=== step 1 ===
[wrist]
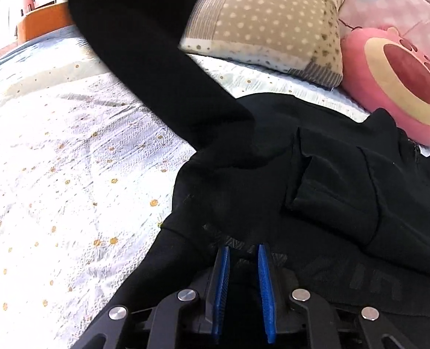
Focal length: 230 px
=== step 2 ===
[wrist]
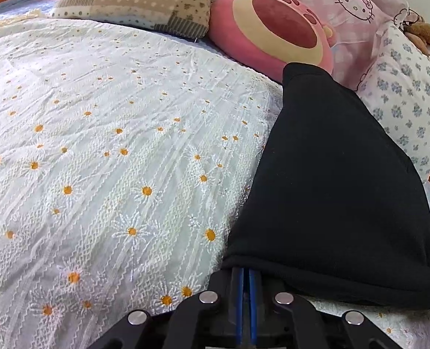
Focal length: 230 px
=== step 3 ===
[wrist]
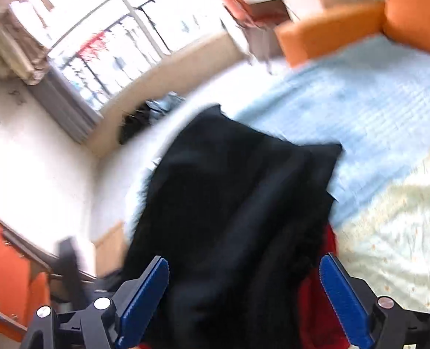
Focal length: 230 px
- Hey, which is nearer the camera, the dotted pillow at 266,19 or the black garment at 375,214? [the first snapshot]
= black garment
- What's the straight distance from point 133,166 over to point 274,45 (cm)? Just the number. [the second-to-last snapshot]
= 41.8
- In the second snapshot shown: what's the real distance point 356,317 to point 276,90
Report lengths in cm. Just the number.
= 38.9
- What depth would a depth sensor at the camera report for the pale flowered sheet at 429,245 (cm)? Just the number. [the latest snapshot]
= 19.2
